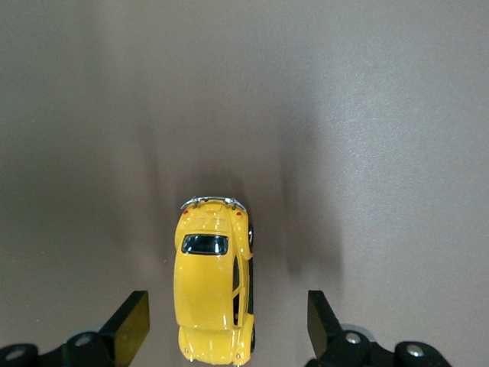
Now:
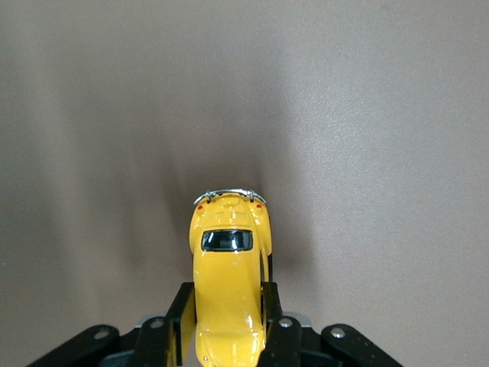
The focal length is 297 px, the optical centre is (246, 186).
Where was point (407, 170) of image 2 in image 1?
[437, 21]
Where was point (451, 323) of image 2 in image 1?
[475, 197]
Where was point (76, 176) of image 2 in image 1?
[101, 28]
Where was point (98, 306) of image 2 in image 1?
[113, 163]
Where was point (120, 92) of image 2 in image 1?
out of view
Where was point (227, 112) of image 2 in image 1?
out of view
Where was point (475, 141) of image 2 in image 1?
out of view
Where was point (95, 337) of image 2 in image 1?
on the gripper
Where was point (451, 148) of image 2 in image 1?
out of view
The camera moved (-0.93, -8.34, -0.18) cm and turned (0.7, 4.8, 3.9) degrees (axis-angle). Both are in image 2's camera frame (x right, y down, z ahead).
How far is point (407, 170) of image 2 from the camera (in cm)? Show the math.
Match in image 1: (437, 21)
Lens distortion: small
Corrected for the turn = (437, 21) rotated by (-0.7, -4.8, -3.9) degrees = (392, 22)
Disparity in y = 22 - 170 = -148 px
Pixels from centre = 22 - 186 = -164 px
Depth = (focal length * move down - pixels from centre * move ahead) / disparity = (297 * (-8.34) - (-164) * (-0.18)) / (-148) = (-2476.98 - 29.52) / (-148) = -2506.5 / (-148) = 16.9 cm
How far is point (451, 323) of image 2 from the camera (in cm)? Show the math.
Match in image 1: (475, 197)
Lens distortion: small
Corrected for the turn = (475, 197) rotated by (-0.7, -4.8, -3.9) degrees = (438, 186)
Disparity in y = 186 - 323 = -137 px
Pixels from centre = 186 - 186 = 0 px
Depth = (focal length * move down - pixels from centre * move ahead) / disparity = (297 * (-8.34) - 0 * (-0.18)) / (-137) = (-2476.98 - 0) / (-137) = -2476.98 / (-137) = 18.1 cm
